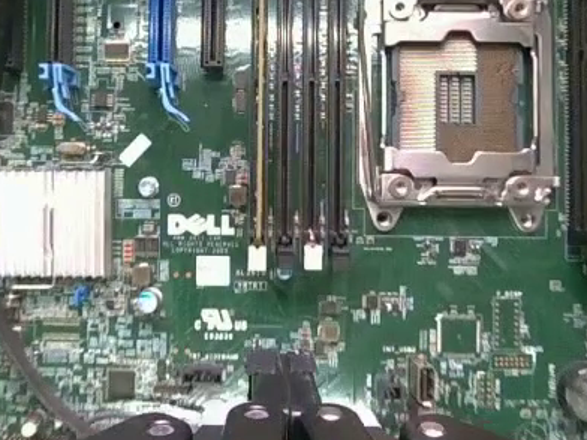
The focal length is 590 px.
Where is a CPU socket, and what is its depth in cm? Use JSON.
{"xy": [455, 93], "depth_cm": 23.4}
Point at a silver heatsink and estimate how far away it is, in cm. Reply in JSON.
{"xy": [50, 214], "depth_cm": 23.1}
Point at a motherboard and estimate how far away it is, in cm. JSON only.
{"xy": [306, 117], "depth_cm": 23.4}
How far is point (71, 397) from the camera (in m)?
0.23
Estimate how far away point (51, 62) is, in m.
0.23
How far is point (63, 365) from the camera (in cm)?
23.6
